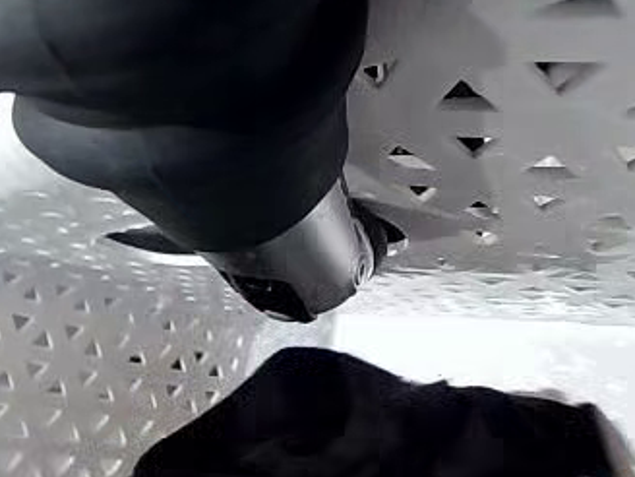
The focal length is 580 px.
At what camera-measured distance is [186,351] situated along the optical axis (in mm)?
268

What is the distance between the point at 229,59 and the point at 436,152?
56 mm

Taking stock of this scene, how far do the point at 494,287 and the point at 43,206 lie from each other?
14.6 cm

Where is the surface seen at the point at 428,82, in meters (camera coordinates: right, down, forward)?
(0.017, -0.023, 0.084)

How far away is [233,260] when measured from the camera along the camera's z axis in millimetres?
103

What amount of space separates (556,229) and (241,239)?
78 millimetres

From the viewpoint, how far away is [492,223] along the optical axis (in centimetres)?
13.6

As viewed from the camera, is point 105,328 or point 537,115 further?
point 105,328

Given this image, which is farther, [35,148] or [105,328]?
[105,328]

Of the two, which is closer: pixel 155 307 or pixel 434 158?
pixel 434 158

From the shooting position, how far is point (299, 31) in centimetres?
6.1

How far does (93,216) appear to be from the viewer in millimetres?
177

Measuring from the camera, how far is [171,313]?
26.1 cm

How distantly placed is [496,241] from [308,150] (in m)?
0.08

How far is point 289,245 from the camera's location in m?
0.10

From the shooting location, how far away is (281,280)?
0.11 meters

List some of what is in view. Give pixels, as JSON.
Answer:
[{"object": "black garment", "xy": [343, 472]}]

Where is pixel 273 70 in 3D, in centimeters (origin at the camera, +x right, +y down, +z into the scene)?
(-0.5, -1.9, 6.4)
